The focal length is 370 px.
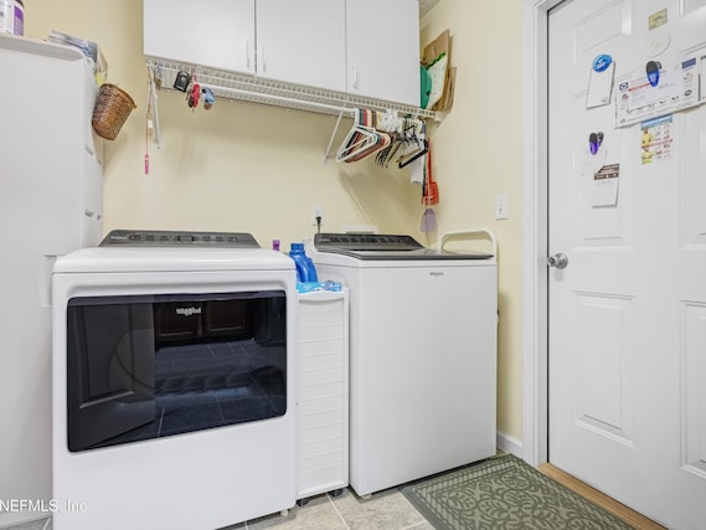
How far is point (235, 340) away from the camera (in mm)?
1269

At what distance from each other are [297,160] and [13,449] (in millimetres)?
1771

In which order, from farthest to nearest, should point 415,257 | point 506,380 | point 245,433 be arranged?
point 506,380 → point 415,257 → point 245,433

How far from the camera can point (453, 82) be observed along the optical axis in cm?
213

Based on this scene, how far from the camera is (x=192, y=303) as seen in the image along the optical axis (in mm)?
1179

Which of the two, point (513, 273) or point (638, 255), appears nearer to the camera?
point (638, 255)

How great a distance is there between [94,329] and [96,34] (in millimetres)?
1536

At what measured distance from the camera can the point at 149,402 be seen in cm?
115

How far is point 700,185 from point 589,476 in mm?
1163

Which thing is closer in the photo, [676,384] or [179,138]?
[676,384]

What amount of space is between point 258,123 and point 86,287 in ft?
4.47

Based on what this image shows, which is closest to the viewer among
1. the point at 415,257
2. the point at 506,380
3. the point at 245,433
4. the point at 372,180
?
the point at 245,433

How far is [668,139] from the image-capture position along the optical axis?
129cm

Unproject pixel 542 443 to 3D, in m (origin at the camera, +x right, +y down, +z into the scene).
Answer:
(0.85, 0.80, 1.69)

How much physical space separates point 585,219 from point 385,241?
0.98 m

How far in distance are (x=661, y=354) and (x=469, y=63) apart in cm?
162

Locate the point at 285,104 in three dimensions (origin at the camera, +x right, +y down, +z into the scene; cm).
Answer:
(-37, -89, 206)

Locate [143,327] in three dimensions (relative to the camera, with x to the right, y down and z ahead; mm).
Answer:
(-643, 190, 1127)

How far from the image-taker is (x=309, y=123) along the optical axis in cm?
221

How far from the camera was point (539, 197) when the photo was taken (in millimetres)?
1665

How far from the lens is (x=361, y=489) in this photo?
4.66 feet

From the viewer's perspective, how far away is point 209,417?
1.21 metres

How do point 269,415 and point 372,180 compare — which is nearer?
point 269,415
